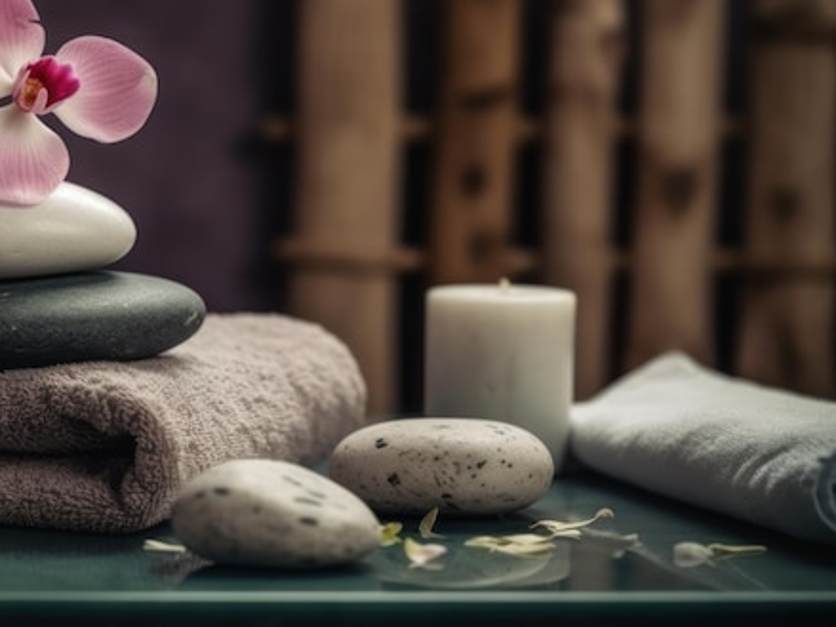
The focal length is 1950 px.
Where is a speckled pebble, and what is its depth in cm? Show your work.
Pixel: (444, 465)
Opposite edges: (332, 464), (553, 469)
Span in the image = √((553 − 332)² + (469 − 464)²) = 221 px
Physical span ≈ 7.3 cm
Distance = focal length × physical span ÷ span in the image = 1950 × 7.3 ÷ 221 = 64.4 cm
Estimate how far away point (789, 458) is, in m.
0.62
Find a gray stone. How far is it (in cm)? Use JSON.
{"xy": [40, 321], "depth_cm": 64.8}
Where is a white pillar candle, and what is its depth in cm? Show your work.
Pixel: (503, 357)
Opposite edges: (429, 290), (570, 418)
Span in the image = √((570 − 429)² + (418 − 290)²) = 190 px
Physical span ≈ 7.1 cm
Distance = focal length × physical span ÷ span in the image = 1950 × 7.1 ÷ 190 = 72.9 cm
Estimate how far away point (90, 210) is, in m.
0.68
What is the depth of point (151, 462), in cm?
61.5
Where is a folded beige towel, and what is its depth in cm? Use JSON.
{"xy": [23, 424], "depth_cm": 63.2}
